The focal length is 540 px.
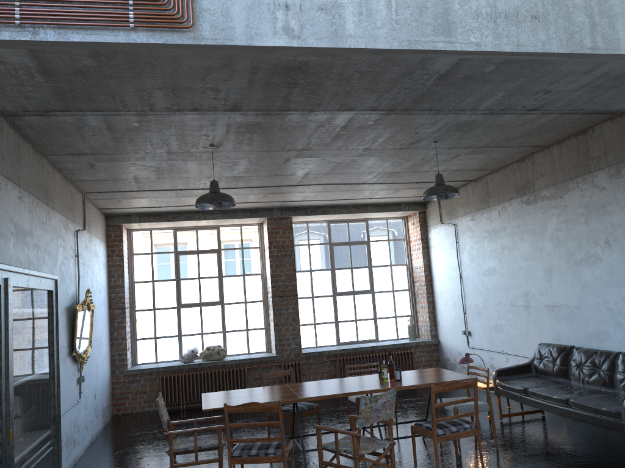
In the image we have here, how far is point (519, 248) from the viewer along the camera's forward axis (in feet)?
28.6

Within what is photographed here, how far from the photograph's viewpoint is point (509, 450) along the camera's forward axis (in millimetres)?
6361

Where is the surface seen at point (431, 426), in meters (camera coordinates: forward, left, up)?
(5.65, -1.24, -2.01)

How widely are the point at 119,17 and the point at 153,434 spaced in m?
7.20

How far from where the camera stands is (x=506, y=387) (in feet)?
24.3

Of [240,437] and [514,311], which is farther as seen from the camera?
[514,311]

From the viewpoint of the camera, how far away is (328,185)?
31.4 ft

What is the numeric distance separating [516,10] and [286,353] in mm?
8834

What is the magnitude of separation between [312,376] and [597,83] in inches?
334

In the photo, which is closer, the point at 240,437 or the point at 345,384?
the point at 345,384

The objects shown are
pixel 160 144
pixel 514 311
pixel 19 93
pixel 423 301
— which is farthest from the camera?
pixel 423 301

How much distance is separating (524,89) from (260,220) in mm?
8070

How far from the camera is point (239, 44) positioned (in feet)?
10.2

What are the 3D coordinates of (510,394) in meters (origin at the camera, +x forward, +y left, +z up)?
(7.43, -2.72, -2.21)

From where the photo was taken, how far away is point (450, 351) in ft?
37.2

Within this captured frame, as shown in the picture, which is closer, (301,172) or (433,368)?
(433,368)

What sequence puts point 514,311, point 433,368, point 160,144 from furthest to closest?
point 514,311, point 433,368, point 160,144

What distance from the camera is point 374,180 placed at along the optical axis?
945 centimetres

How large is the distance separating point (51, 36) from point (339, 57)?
5.35ft

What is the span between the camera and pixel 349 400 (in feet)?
25.6

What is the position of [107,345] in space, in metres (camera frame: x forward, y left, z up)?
(10.23, 3.87, -2.10)

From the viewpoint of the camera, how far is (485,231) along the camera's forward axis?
9726 mm

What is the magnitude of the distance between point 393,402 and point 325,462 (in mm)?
905
